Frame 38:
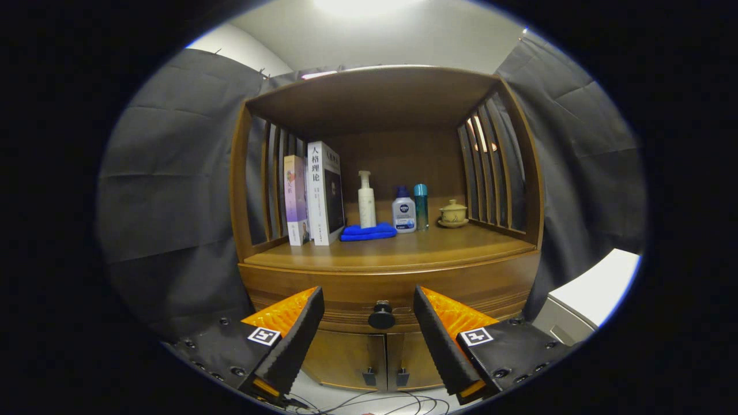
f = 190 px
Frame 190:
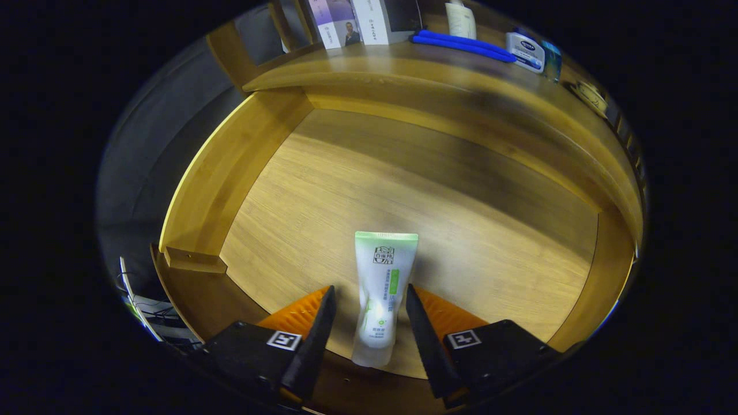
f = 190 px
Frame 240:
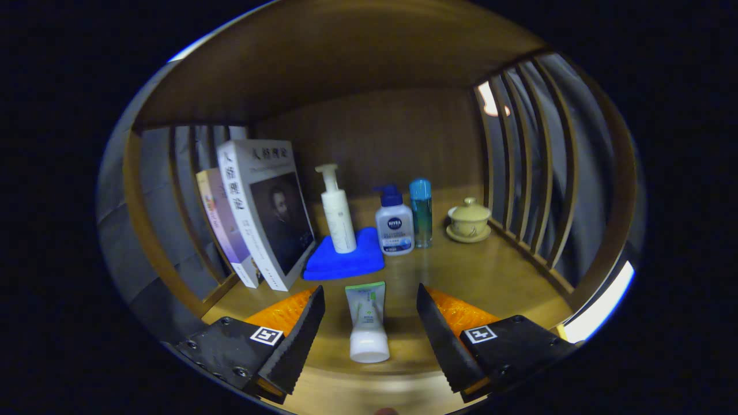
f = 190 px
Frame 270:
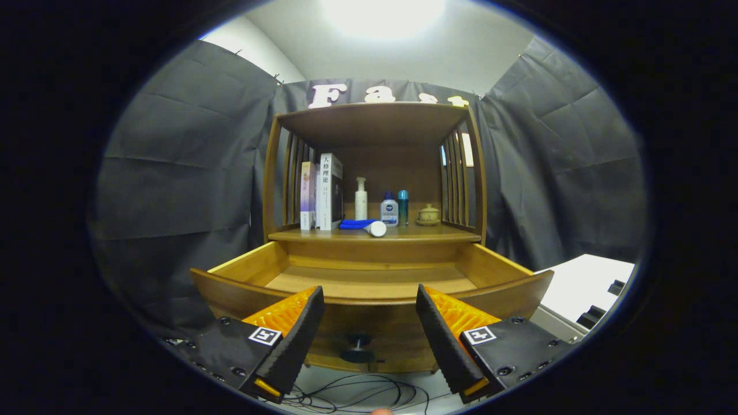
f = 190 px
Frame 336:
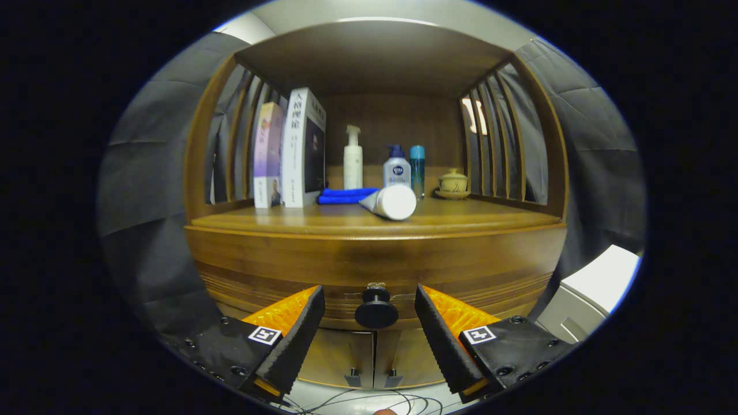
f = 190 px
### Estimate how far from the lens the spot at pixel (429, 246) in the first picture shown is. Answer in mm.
343

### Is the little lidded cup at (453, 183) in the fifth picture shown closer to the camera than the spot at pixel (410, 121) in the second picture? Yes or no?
no

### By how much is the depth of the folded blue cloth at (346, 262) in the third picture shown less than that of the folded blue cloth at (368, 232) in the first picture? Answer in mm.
153

